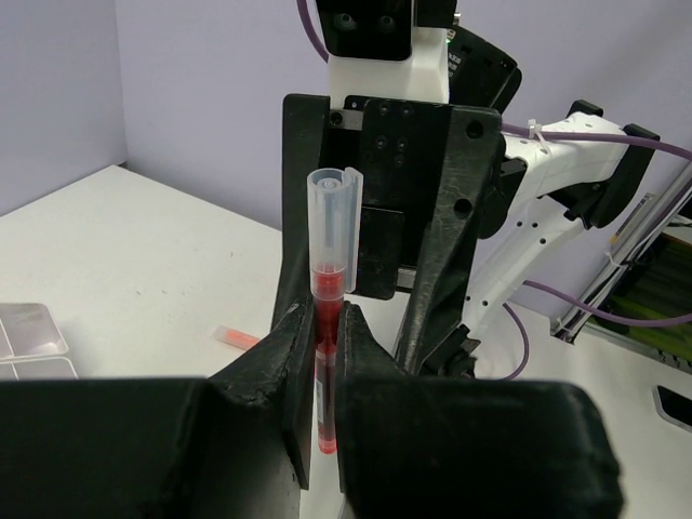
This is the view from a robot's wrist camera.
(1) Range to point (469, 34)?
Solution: around 23.4 centimeters
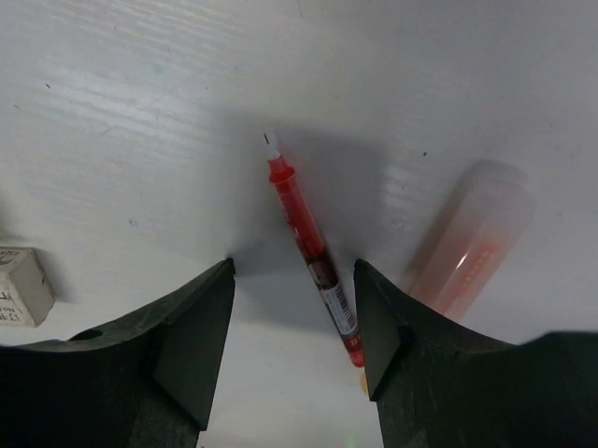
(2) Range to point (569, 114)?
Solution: around 11.1 centimeters
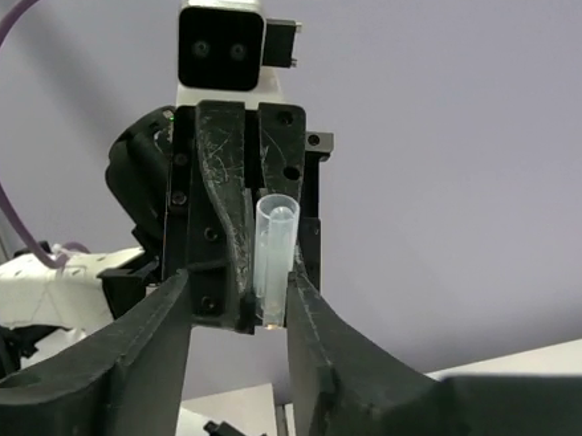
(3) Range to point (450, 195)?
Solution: around 71.0 centimeters
